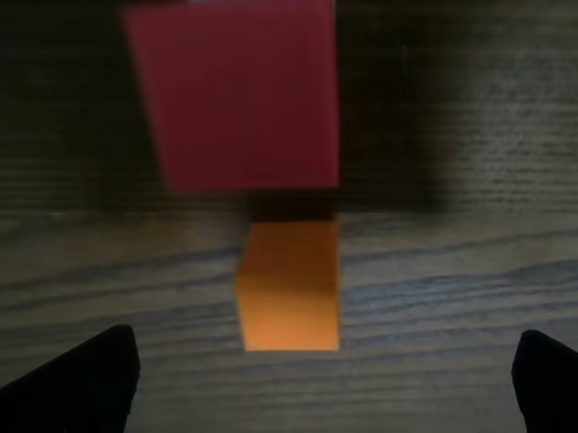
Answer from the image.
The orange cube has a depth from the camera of 10.3 cm.
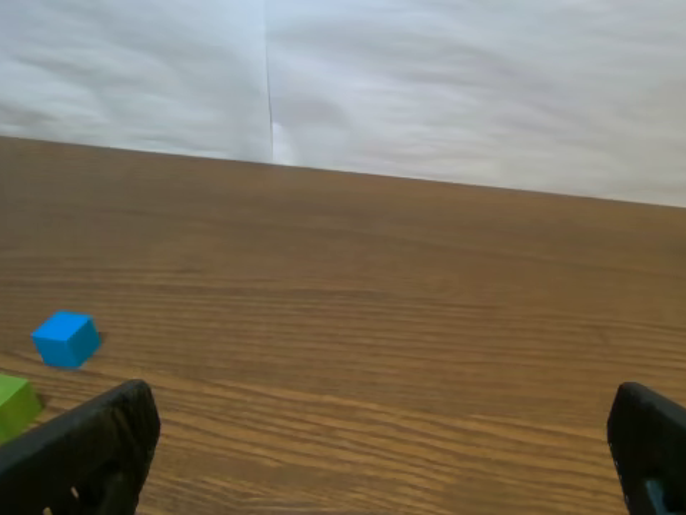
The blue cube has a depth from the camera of 31.2 cm.
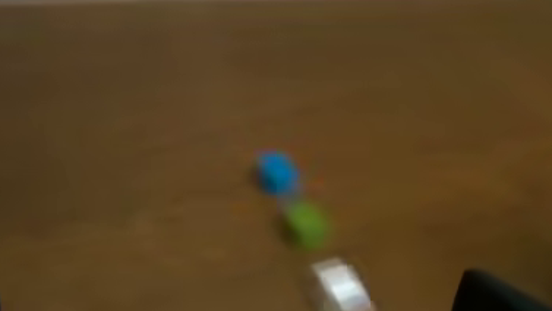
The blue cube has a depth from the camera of 43.4 cm.
